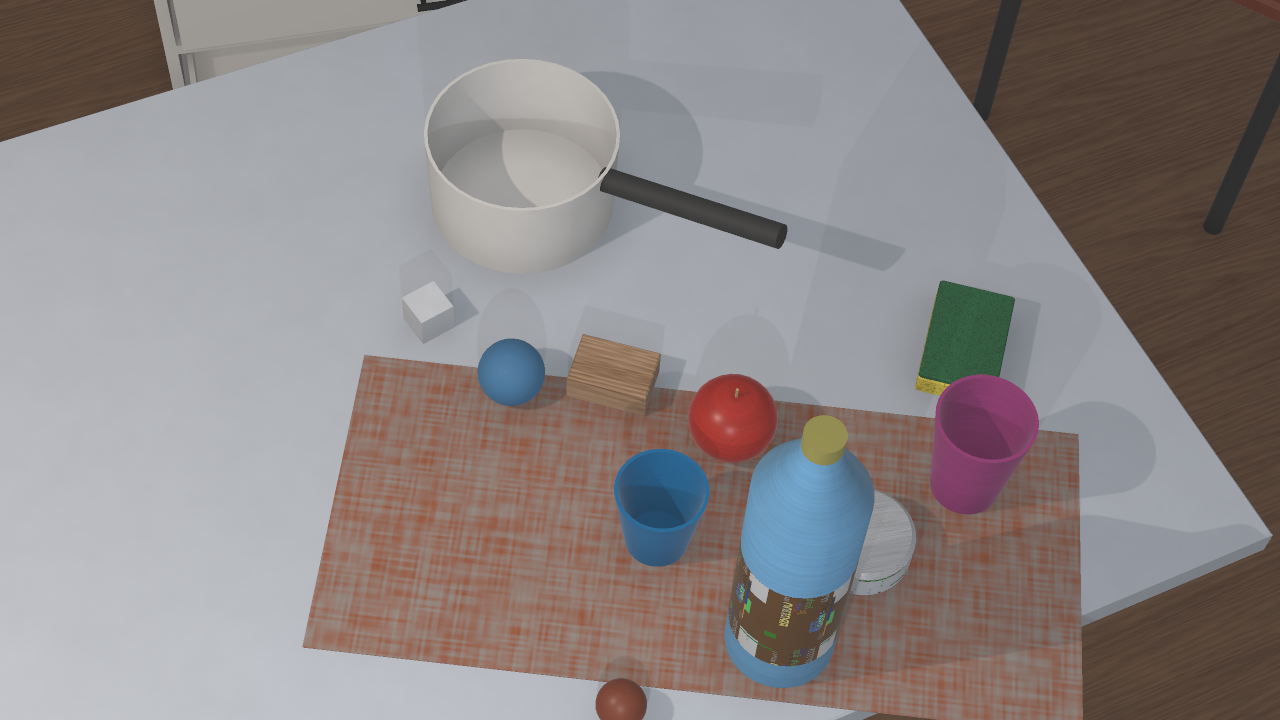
[request] Give me the range from the camera to the ball at [621, 700].
[reply] around 5.2ft
[request] Give me the range from the camera to the cup at [660, 504].
[reply] around 5.6ft
[request] Give me the range from the camera to the sponge at [964, 336].
[reply] around 5.9ft
[request] Give me the range from the camera to the spot at [760, 410].
[reply] around 5.6ft
[request] Give me the range from the camera to the spot at [825, 540].
[reply] around 4.7ft
